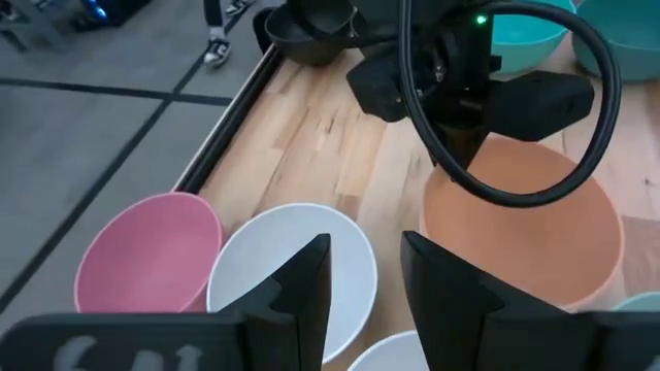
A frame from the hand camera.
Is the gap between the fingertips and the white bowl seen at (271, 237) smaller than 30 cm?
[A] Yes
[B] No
[A] Yes
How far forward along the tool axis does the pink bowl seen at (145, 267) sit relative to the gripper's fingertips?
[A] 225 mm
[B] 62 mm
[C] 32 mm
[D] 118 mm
[A] 225 mm
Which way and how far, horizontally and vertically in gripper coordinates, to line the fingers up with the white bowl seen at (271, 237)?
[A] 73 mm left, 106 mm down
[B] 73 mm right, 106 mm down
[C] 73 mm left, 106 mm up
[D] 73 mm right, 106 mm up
[A] 73 mm left, 106 mm down
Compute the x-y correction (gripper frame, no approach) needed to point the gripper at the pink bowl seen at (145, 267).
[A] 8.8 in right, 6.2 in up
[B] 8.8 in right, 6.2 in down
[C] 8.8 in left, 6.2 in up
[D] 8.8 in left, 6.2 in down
[D] 8.8 in left, 6.2 in down
